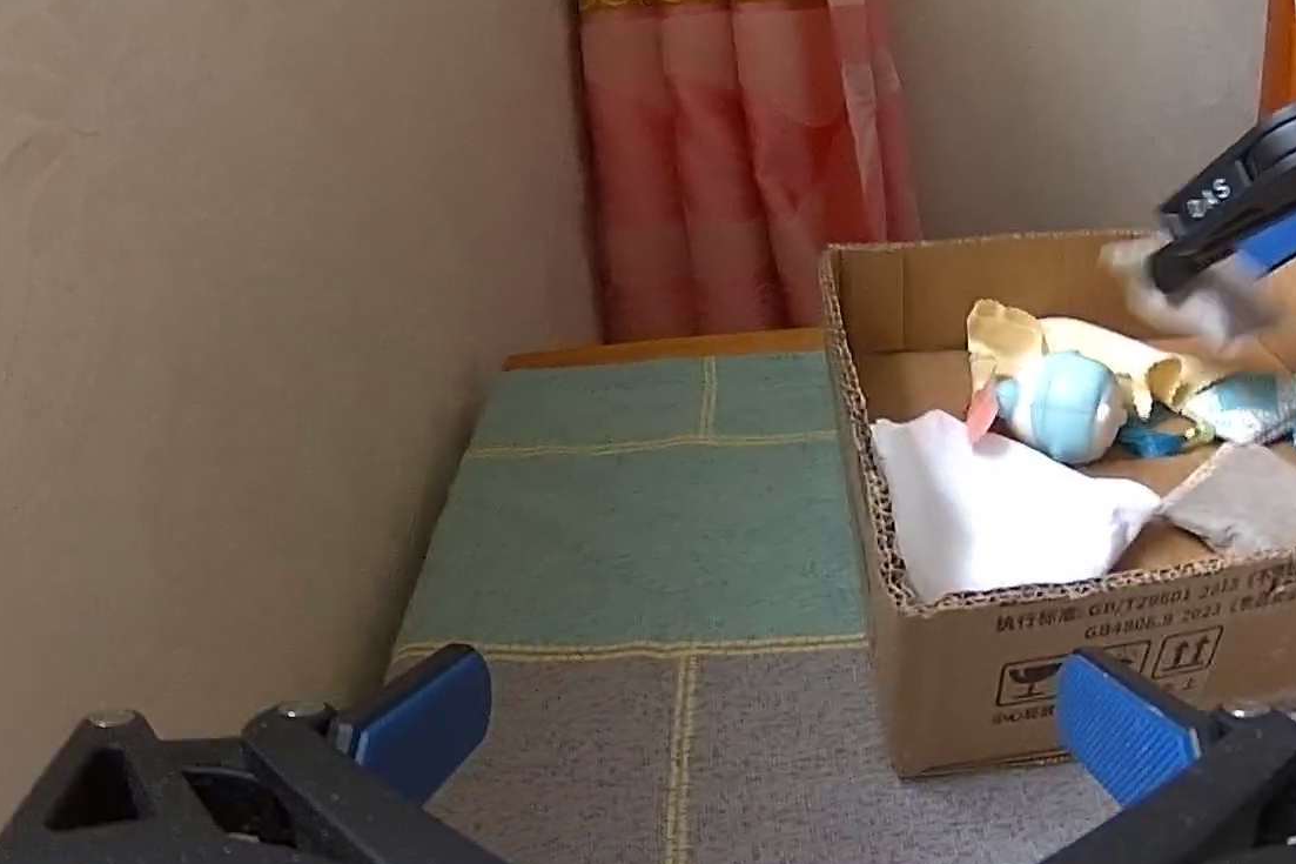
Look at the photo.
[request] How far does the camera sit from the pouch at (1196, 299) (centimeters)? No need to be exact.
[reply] 31
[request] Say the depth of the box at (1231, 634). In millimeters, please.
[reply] 227
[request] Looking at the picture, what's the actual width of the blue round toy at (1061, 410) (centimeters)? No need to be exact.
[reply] 5
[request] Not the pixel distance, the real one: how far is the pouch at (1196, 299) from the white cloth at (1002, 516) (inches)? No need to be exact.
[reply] 5
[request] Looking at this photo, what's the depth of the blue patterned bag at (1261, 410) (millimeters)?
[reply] 347
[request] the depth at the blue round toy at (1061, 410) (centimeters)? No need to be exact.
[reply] 33
